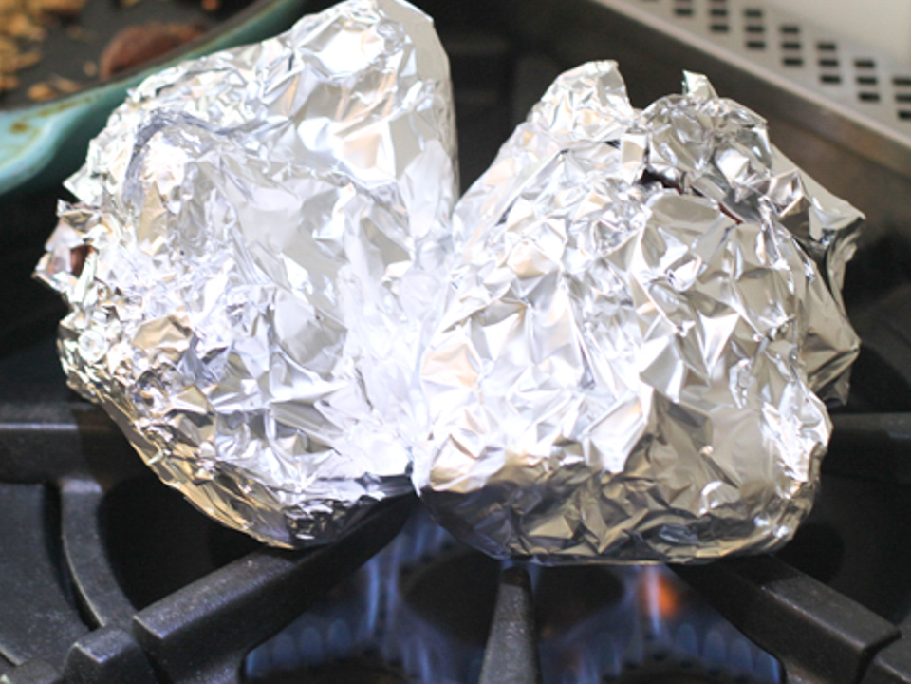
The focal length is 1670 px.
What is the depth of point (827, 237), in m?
0.308
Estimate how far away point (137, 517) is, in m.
0.336
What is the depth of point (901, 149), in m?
0.348
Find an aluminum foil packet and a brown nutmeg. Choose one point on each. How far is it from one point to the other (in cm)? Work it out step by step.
Aluminum foil packet: at (266, 266), depth ≈ 30.8 cm
Brown nutmeg: at (142, 46), depth ≈ 40.8 cm
Difference across the image ≈ 6.3 cm
Depth difference = 40.8 - 30.8 = 10.0 cm
Total distance = sqrt(difference across the image^2 + depth difference^2) = sqrt(6.3^2 + 10.0^2) = 11.8 cm
